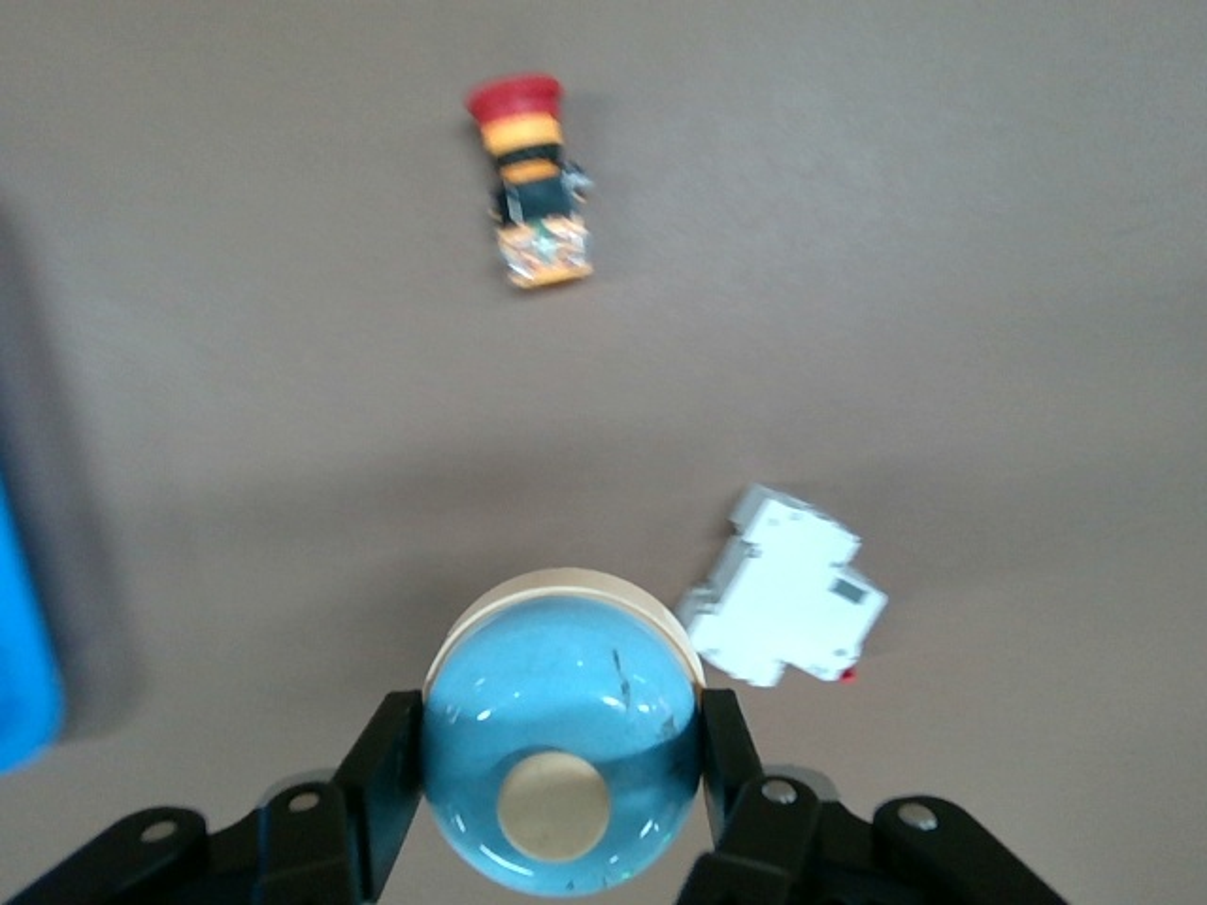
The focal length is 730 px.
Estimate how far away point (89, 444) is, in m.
0.329
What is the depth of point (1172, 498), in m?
0.335
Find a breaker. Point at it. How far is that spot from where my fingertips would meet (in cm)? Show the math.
Where the fingertips would meet: at (559, 721), depth ≈ 16.4 cm
Breaker: at (783, 609), depth ≈ 30.7 cm
Forward = object depth − fingertip depth = 30.7 − 16.4 = 14.3 cm
Right of the fingertips ≈ 8.5 cm
Down from the fingertips ≈ 0.5 cm
Distance = √(forward² + right² + down²) = √(14.3² + 8.5² + 0.5²) = 16.6 cm
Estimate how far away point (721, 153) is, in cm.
30.9
